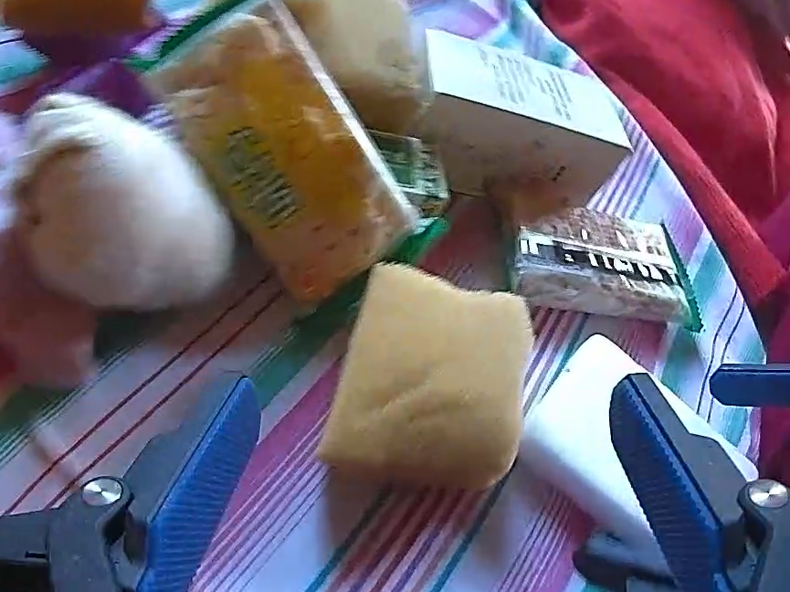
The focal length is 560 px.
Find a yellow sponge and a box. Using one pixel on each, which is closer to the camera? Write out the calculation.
Yellow sponge: pixel (427, 400), depth ≈ 14.6 cm
Box: pixel (509, 116), depth ≈ 22.1 cm
Depths: 14.6 < 22.1
Closer: yellow sponge
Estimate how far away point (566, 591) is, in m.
0.16
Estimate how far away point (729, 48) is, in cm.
38.6
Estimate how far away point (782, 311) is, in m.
0.29
